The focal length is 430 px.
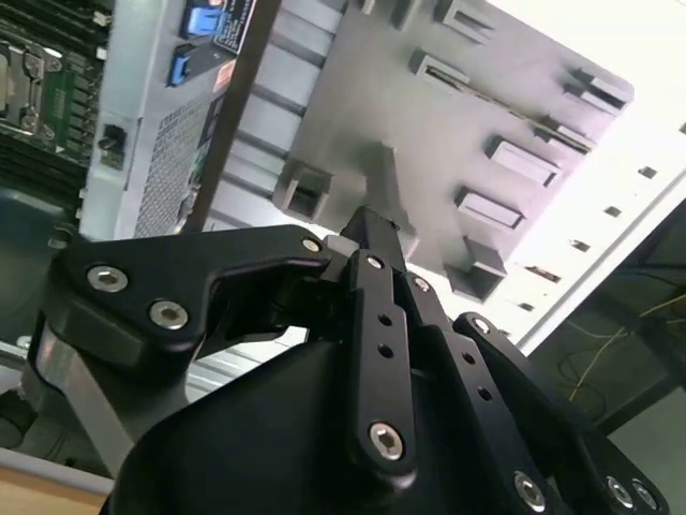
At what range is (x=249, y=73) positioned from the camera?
0.995 feet

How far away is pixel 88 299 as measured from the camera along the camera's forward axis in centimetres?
6.8

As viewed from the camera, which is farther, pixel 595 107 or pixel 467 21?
pixel 595 107

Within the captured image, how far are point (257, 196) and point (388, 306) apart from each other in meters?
0.290

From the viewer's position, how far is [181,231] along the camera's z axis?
0.371 metres

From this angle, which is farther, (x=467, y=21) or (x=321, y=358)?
(x=467, y=21)

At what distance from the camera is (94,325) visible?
0.069m

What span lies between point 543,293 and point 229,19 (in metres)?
0.363

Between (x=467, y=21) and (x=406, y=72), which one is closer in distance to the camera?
(x=467, y=21)

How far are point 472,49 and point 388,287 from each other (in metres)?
0.253

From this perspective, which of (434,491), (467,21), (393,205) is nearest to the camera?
(434,491)

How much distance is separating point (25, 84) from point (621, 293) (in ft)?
5.067

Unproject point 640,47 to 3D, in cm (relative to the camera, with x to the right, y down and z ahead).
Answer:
(21.3, -14.7, 30.0)

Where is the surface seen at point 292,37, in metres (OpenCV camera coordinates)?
(-0.036, -0.157, 0.305)

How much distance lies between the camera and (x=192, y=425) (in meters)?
0.061

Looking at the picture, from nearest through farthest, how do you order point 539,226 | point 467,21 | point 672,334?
point 467,21 → point 539,226 → point 672,334

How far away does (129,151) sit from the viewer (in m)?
0.180

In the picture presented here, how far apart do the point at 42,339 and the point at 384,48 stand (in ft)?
0.948

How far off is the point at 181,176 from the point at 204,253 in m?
0.216

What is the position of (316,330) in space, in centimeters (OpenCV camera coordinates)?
(-0.7, 2.2, 12.2)

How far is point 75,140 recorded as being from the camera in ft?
1.090

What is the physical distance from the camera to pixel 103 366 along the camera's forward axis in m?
0.072

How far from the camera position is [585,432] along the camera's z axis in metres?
0.092
